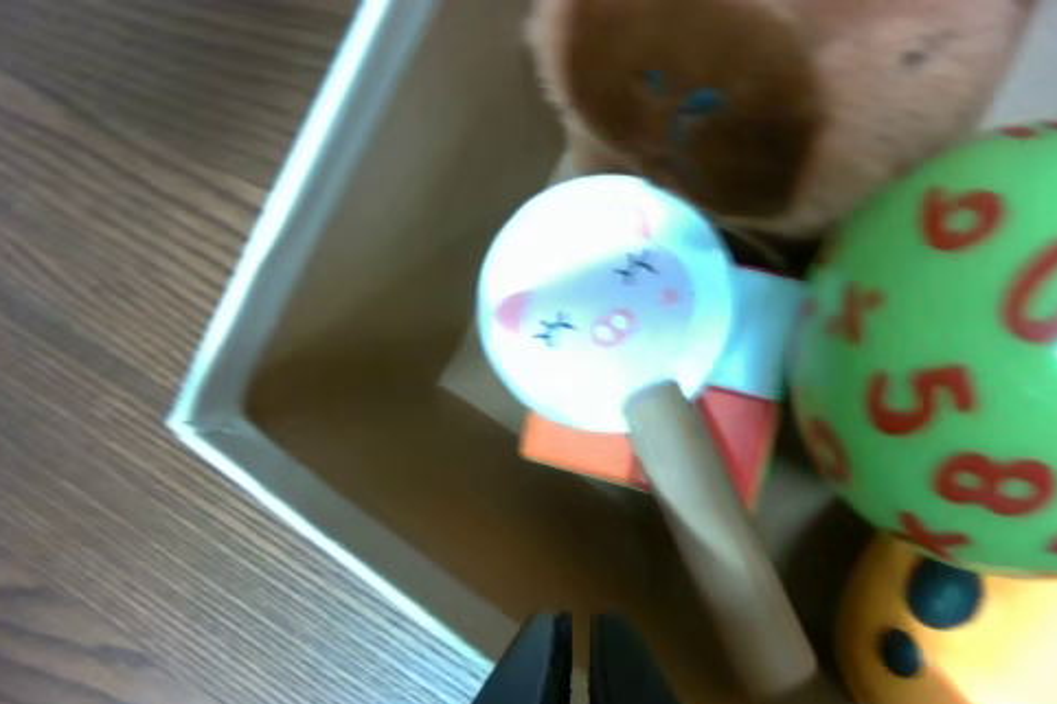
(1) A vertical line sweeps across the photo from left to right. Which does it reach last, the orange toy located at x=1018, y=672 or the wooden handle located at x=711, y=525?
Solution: The orange toy.
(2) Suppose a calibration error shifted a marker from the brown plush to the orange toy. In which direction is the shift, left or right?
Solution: Right.
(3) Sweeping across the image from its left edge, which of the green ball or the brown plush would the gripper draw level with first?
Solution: The brown plush.
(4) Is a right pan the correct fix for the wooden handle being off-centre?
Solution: Yes.
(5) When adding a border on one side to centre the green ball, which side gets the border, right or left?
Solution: Right.
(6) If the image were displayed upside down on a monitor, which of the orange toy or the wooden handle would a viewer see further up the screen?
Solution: The orange toy.
